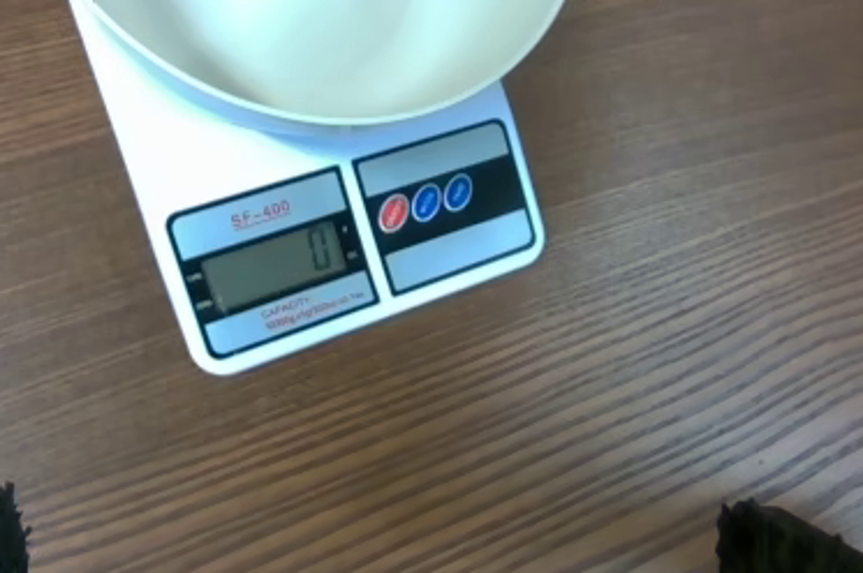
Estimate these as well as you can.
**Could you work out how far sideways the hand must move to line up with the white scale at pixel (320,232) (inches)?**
left by 1

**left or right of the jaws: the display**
left

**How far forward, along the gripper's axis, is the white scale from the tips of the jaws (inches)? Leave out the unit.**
8

